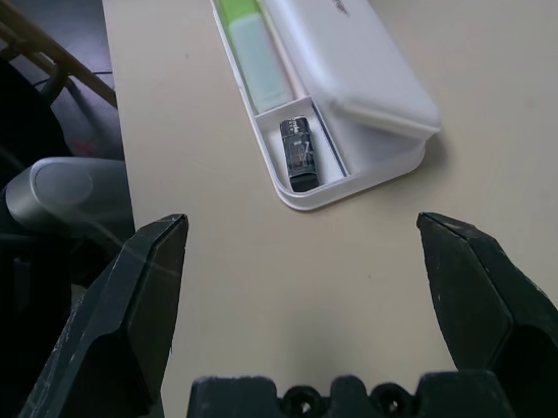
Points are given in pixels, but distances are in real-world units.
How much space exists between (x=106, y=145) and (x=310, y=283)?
1159 mm

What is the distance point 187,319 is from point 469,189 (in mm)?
159

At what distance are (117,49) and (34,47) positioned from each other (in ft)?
3.317

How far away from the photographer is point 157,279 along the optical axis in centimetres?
9.4

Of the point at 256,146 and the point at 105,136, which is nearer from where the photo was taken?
the point at 256,146

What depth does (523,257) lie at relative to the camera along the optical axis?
18.6 centimetres

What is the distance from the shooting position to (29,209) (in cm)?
39.2

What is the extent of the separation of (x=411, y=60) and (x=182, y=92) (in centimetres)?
15.2

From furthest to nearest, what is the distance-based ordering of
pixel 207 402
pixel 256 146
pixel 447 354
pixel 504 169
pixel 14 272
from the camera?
pixel 14 272 > pixel 256 146 > pixel 504 169 > pixel 447 354 > pixel 207 402

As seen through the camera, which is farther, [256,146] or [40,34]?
[40,34]

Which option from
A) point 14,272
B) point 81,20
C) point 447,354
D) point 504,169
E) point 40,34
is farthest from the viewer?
point 81,20

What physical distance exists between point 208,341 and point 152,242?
11.8 cm

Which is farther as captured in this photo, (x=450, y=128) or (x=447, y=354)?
(x=450, y=128)

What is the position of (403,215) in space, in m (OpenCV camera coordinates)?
(0.064, 0.003, 0.207)

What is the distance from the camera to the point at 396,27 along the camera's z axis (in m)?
0.255

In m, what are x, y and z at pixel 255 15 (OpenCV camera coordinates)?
(-0.017, -0.133, 0.273)

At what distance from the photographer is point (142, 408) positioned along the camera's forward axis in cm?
8.8

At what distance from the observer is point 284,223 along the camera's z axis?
21.9 centimetres

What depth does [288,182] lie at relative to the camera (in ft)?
0.749

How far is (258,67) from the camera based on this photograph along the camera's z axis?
26.7 cm

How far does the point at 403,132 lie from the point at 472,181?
0.162 feet

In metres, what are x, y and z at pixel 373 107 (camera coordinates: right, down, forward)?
(0.040, -0.044, 0.173)

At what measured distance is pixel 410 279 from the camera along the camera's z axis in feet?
0.633
